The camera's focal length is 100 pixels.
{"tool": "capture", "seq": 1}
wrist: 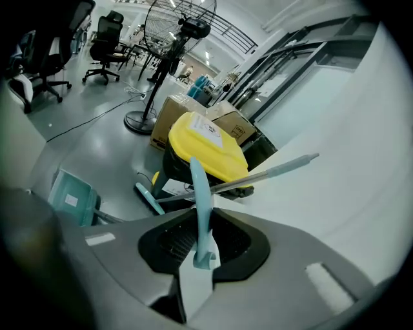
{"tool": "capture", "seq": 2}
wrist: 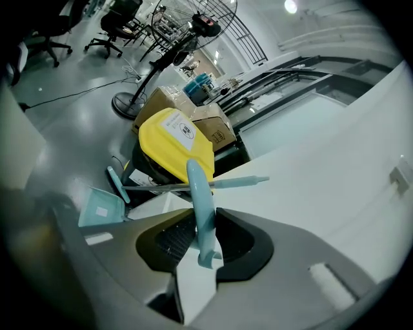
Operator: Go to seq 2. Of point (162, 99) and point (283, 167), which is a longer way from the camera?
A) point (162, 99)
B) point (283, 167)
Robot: A) point (162, 99)
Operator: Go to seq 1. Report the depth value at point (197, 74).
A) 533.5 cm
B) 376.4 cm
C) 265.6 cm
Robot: B) 376.4 cm
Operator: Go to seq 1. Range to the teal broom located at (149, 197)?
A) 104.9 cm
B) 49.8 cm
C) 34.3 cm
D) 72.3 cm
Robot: B) 49.8 cm
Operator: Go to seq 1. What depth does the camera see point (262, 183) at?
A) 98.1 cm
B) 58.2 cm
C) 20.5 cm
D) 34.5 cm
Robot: D) 34.5 cm
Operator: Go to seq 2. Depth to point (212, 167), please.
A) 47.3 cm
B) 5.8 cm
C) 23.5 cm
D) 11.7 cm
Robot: A) 47.3 cm
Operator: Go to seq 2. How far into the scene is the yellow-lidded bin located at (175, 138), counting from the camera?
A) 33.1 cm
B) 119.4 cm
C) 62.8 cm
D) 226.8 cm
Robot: A) 33.1 cm
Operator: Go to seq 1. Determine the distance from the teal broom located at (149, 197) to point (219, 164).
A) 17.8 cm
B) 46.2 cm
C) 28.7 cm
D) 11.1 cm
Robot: B) 46.2 cm
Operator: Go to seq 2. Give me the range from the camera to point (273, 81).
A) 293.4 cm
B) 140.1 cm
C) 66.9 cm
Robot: B) 140.1 cm
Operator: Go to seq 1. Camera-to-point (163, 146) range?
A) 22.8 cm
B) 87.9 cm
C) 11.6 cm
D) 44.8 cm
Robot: B) 87.9 cm
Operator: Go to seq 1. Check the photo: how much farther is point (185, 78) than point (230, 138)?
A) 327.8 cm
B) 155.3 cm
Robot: A) 327.8 cm
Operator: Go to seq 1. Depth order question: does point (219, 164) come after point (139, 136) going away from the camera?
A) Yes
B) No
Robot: B) No
